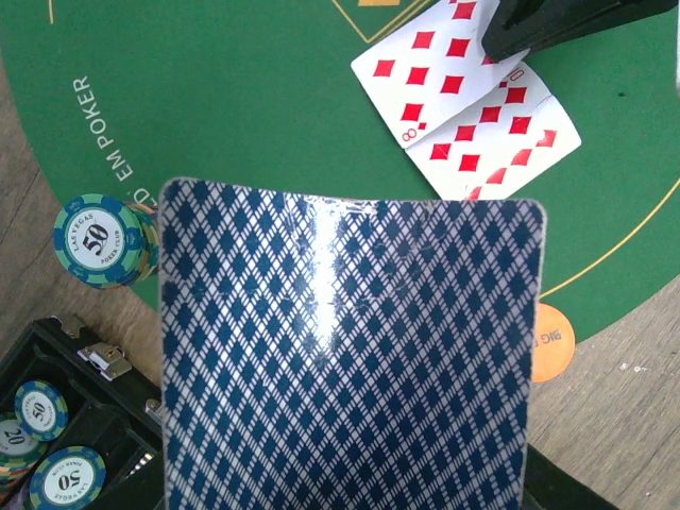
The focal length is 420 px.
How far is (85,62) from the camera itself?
263mm

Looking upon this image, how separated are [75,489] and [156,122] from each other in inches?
9.27

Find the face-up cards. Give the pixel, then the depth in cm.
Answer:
(425, 80), 23.7 cm

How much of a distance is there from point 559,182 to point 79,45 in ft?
1.017

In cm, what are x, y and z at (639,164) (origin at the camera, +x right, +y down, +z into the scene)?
(17.1, -5.5, 23.9)

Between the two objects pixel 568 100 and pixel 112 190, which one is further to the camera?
pixel 112 190

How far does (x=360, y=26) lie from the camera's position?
0.809 ft

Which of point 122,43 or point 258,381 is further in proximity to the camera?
point 122,43

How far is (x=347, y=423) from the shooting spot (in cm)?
6.2

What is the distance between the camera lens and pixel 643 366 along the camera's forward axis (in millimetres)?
249

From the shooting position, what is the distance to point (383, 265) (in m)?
0.061

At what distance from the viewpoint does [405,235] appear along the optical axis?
61mm

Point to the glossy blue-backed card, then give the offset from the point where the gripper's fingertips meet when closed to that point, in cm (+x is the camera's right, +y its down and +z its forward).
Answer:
(352, 352), offset (0.1, -2.1, -3.3)

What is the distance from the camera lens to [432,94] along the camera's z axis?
0.776ft

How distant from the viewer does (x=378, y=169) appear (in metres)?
0.252

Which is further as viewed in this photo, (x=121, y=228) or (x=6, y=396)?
(x=6, y=396)

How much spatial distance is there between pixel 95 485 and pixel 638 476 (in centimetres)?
34.1

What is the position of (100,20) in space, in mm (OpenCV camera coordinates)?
(-154, -150, 260)

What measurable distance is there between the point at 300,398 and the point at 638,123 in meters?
0.267
